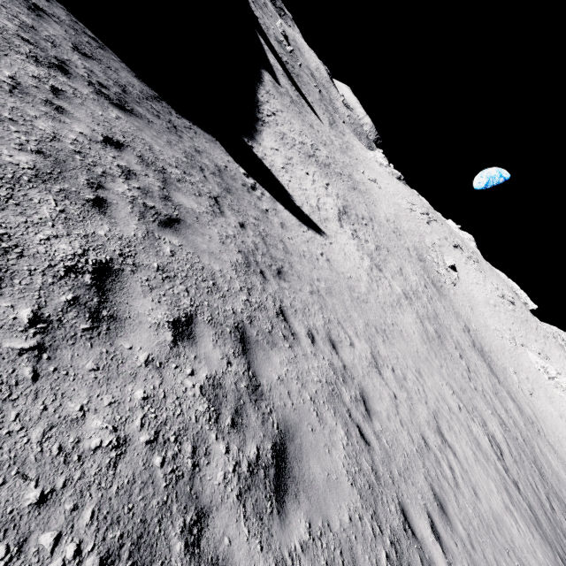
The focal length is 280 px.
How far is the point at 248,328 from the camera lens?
4781mm

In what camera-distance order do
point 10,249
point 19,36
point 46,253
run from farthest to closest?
point 19,36 > point 46,253 > point 10,249

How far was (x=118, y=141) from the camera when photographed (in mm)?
5605

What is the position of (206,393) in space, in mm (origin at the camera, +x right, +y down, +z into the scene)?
(-827, 1200, 3061)

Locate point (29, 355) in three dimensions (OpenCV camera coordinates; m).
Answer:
(-1.77, 0.50, 1.98)

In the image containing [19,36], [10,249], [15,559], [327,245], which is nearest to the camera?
[15,559]

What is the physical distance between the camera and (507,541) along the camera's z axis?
760cm

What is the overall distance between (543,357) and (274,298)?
57146 mm

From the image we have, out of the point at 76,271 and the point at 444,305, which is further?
the point at 444,305

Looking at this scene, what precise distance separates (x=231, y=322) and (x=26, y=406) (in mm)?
2812

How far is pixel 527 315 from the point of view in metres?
52.4

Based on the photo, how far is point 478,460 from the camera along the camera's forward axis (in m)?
10.6

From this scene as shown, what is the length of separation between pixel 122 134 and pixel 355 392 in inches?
304

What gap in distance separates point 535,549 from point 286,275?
11.4m

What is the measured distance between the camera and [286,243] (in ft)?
40.4

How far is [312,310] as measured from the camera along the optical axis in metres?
8.66

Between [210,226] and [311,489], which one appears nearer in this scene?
[311,489]

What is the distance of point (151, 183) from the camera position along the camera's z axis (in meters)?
5.55

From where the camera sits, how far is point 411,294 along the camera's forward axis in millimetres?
25781

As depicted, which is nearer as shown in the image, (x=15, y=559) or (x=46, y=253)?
(x=15, y=559)

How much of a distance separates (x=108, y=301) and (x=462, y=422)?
50.5ft

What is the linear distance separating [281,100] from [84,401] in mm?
42572

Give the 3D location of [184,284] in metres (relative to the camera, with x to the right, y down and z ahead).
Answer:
(-1.44, 0.02, 4.12)
